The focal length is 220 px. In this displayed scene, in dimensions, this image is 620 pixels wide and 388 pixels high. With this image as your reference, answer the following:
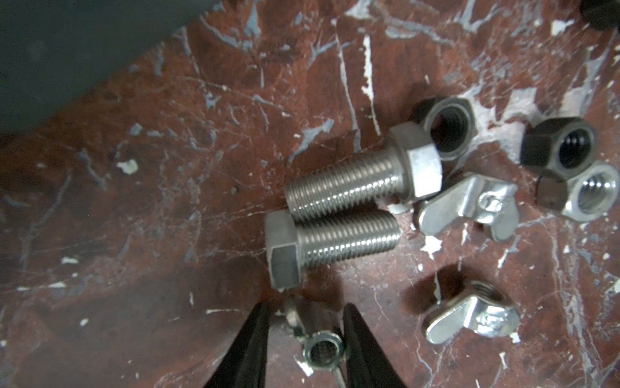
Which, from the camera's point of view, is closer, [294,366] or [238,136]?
[238,136]

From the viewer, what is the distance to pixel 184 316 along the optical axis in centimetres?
9.3

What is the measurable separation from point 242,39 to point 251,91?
15 millimetres

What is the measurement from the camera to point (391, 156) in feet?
0.235

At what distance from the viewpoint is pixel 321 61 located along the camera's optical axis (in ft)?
0.255

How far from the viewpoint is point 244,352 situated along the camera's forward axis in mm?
66

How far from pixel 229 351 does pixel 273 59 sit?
9.0 cm

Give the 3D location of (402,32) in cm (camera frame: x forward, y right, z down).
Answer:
(7.9, 3.4, -5.4)

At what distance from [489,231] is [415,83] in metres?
0.068

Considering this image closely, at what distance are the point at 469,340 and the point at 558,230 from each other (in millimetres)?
69

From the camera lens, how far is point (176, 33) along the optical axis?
7.0 centimetres

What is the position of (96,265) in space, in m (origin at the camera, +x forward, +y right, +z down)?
(0.084, -0.082, 0.026)

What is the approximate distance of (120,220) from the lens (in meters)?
0.081

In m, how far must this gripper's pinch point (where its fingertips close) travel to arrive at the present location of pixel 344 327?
0.016

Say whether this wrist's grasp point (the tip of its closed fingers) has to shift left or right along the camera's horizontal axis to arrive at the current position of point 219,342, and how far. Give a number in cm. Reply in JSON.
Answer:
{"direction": "left", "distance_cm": 4.0}

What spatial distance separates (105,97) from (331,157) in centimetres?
7.9

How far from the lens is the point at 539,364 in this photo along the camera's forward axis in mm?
129

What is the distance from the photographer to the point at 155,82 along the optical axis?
0.239 feet

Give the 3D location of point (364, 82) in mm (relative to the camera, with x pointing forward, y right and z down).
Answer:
(81, 21, -38)

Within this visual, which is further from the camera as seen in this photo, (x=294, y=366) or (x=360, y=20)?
(x=294, y=366)

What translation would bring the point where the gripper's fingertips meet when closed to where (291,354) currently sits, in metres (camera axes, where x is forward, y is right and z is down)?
(0.010, -0.008, 0.022)

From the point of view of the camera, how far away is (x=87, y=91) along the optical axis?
7.1 cm

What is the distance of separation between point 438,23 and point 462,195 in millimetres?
60

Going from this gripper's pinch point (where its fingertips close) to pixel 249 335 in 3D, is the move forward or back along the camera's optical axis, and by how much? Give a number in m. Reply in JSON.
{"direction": "back", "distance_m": 0.021}
